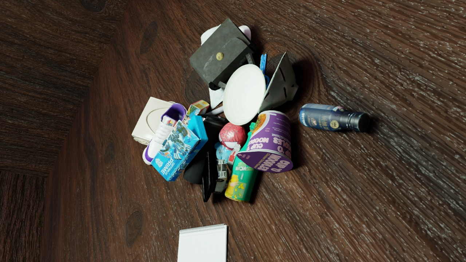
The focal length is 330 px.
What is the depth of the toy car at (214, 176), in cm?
93.8
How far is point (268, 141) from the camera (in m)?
0.757
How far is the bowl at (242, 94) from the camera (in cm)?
96.1
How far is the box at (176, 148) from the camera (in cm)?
101.3
